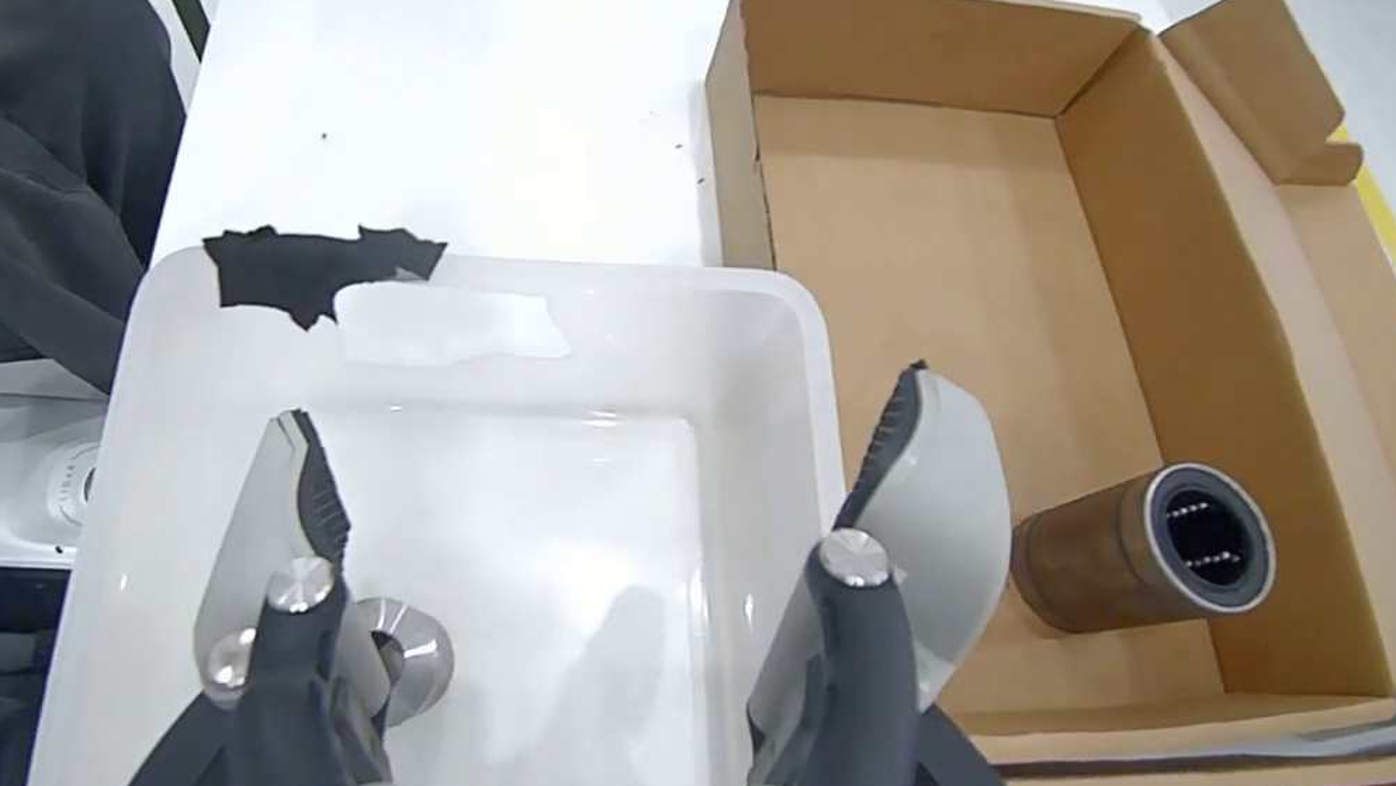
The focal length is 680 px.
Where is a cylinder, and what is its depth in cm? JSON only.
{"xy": [1167, 546], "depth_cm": 21.2}
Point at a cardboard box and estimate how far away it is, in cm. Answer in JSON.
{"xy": [1116, 231], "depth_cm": 33.0}
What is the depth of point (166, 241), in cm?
30.2
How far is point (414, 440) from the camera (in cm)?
27.8
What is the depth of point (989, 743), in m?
0.19
